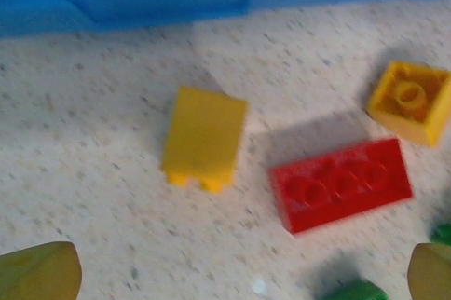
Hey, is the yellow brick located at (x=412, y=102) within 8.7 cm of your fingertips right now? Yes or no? no
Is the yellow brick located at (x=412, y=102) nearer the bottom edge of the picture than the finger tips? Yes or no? no
